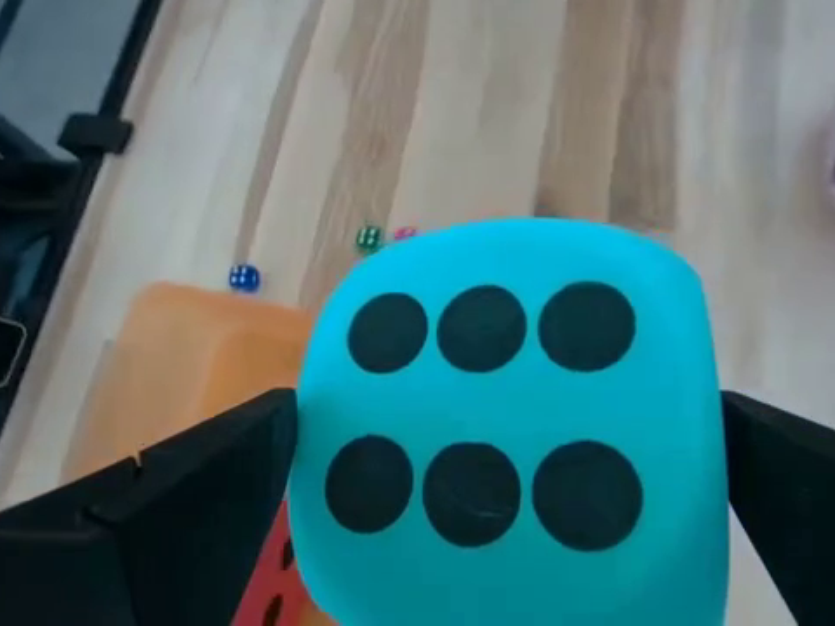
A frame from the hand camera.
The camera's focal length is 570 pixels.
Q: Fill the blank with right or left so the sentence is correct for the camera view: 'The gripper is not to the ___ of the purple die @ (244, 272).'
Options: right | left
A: left
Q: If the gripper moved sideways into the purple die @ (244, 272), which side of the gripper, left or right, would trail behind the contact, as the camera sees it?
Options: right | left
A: right
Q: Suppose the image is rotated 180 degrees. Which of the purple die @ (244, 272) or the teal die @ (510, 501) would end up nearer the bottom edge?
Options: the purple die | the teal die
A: the purple die
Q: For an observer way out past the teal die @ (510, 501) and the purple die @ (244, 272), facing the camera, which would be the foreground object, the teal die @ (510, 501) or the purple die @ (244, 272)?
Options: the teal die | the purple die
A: the purple die
